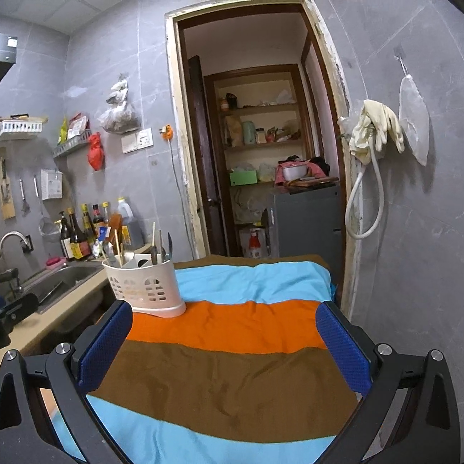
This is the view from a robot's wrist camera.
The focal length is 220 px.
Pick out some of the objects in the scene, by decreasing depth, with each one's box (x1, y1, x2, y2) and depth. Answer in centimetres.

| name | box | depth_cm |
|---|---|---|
| green box | [229, 170, 257, 186] | 201.9 |
| gray refrigerator | [267, 182, 344, 283] | 124.4 |
| white plastic jug | [118, 197, 144, 250] | 97.0 |
| red plastic bag | [87, 132, 104, 171] | 90.3 |
| metal kitchen sink | [23, 261, 103, 314] | 78.4 |
| white plastic utensil holder | [103, 254, 186, 318] | 44.0 |

